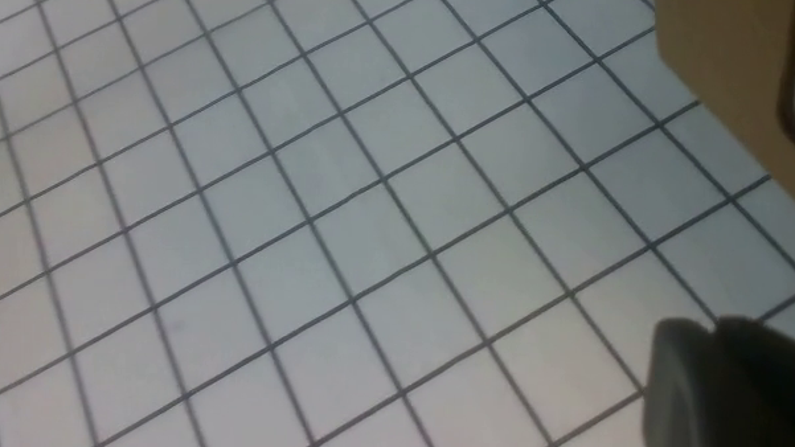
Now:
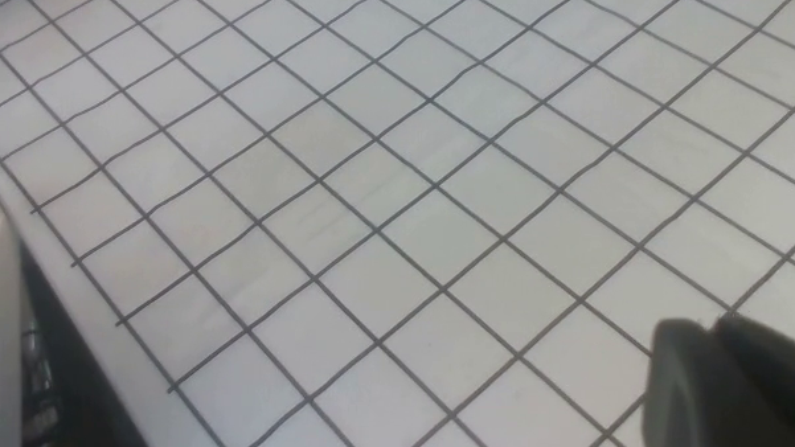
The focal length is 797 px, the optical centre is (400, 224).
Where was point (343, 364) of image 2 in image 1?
out of view
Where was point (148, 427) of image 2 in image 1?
out of view
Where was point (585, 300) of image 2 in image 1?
out of view
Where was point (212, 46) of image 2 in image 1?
[240, 391]
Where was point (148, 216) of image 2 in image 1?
out of view
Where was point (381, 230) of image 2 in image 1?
out of view
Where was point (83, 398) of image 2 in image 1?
out of view
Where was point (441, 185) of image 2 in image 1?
out of view
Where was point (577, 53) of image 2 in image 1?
out of view
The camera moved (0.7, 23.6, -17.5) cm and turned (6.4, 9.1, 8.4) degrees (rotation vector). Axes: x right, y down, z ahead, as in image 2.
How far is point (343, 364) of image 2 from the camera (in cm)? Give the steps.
In image 1: out of view, so can't triangulate
Depth: about 35.4 cm
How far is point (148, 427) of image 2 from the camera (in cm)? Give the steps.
In image 1: out of view, so can't triangulate
Depth: about 34.9 cm
